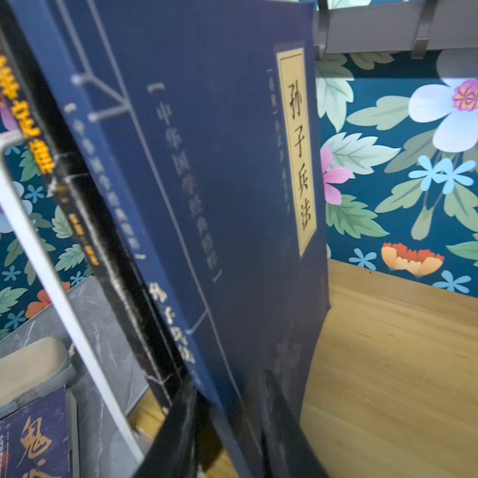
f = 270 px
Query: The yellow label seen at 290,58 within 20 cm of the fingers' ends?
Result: yes
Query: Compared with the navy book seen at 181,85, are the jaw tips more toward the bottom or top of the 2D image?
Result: bottom
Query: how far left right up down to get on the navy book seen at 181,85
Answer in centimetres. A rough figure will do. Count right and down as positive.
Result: (-1, -9)
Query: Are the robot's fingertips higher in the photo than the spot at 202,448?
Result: yes
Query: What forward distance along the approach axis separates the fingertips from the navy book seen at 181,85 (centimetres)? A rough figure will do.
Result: 2
